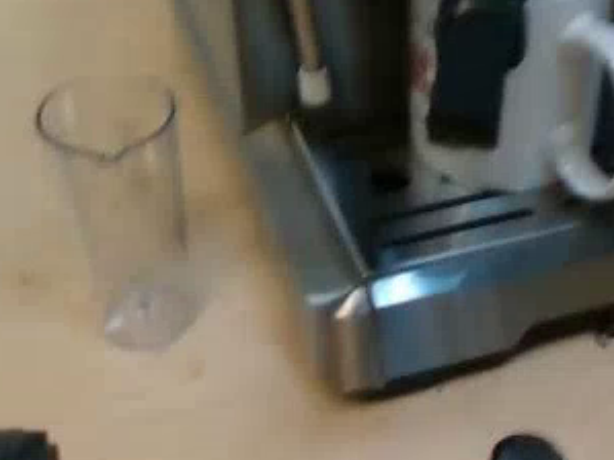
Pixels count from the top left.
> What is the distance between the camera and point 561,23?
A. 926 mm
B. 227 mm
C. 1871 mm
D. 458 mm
D.
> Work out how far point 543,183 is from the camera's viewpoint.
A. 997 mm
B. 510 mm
B.
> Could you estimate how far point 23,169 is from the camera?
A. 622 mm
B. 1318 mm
A.
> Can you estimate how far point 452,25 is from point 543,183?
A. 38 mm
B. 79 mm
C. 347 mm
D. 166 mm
D.
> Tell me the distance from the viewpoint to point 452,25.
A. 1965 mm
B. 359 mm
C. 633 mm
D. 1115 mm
B.
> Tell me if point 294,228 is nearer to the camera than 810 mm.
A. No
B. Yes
B.
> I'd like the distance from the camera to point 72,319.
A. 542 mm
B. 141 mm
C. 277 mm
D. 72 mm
A.
